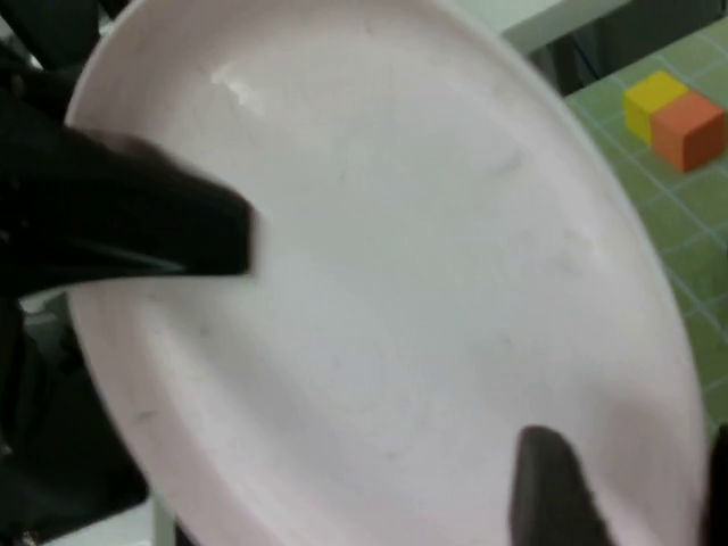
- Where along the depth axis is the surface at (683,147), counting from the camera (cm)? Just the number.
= 49.2
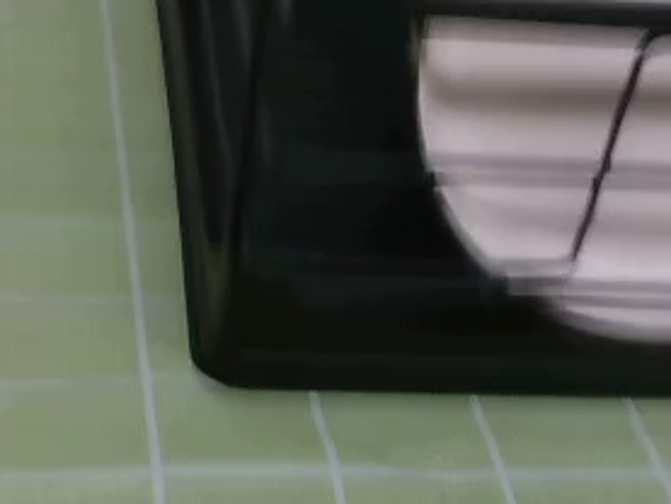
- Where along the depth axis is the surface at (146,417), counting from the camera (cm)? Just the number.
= 42.6
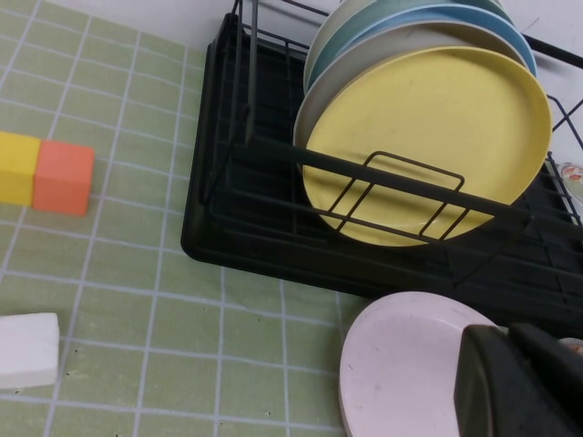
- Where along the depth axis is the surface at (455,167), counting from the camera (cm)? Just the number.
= 45.8
